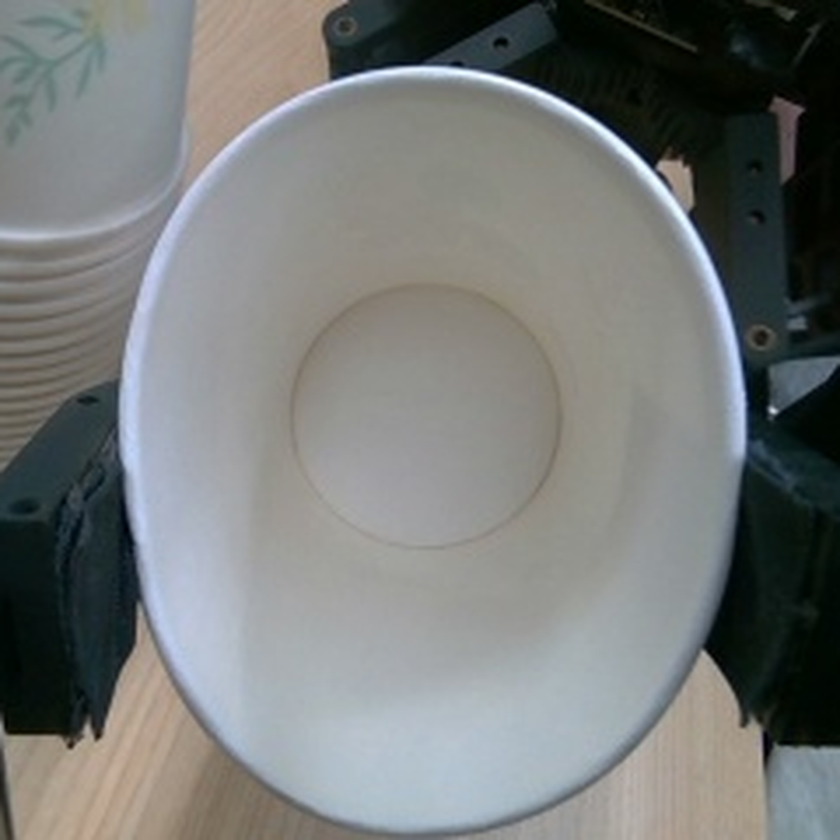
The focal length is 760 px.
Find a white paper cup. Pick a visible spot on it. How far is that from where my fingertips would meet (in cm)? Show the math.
Where the fingertips would meet: at (386, 433), depth ≈ 11.2 cm
White paper cup: at (435, 421), depth ≈ 12.7 cm
Forward = object depth − fingertip depth = 12.7 − 11.2 = 1.5 cm
Right of the fingertips ≈ 1.0 cm
Down from the fingertips ≈ -0.2 cm
Straight-line distance = √(forward² + right² + down²) = √(1.5² + 1.0² + (-0.2)²) = 1.8 cm
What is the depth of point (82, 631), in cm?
7.5
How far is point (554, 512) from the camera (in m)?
0.113
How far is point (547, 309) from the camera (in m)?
0.109
